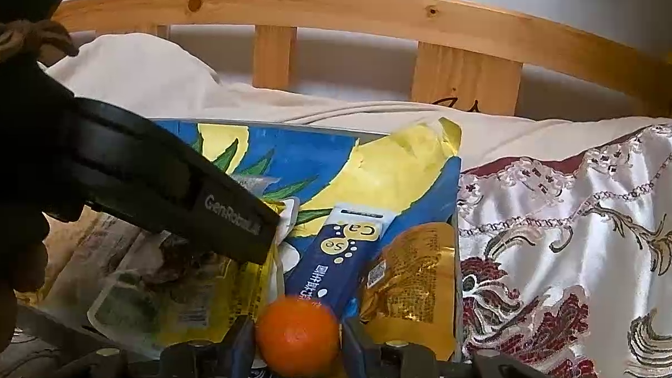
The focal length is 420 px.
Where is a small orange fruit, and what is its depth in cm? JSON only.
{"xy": [298, 334], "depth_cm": 13.1}
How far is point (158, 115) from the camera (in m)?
0.421
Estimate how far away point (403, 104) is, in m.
0.393
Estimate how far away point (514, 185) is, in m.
0.284
